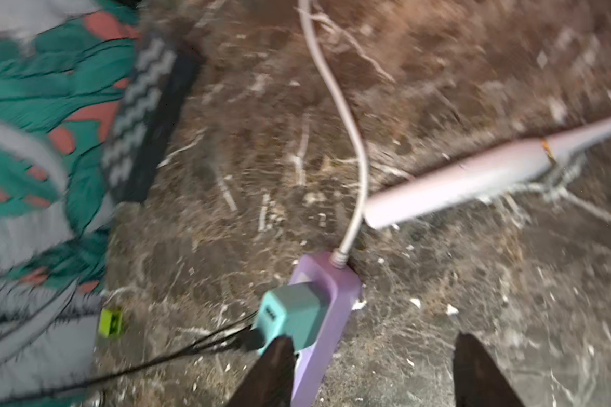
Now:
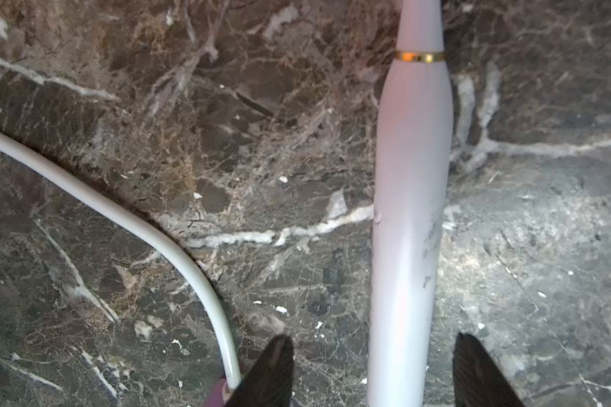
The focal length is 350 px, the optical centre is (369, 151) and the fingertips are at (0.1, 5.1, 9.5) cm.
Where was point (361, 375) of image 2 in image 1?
[414, 295]
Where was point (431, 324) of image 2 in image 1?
[475, 280]
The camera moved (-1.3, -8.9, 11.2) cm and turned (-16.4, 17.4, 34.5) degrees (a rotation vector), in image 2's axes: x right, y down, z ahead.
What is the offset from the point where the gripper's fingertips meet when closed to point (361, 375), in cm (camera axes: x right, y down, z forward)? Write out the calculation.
Match in image 1: (414, 295)
Lens distortion: small
Without the rotation = (414, 295) rotated by (16.4, -17.4, -34.5) degrees = (353, 175)
Parallax in y = 175 - 375 = -200 px
Pixels from centre = 175 - 151 = 24 px
Depth = (focal length · move down - pixels from centre · move ahead) / parallax = (350 · (-8.9) - 24 · 11.2) / (-200) = (-3115 - 268.8) / (-200) = -3383.8 / (-200) = 16.9 cm
Right of the camera ≈ -0.4 cm
Down from the camera ≈ 10.1 cm
Offset = (right, down, depth) - fingertips = (-0.4, 10.1, 16.9) - (0.1, 5.1, 9.5) = (-0.5, 5.0, 7.4) cm
Between the fingers? no
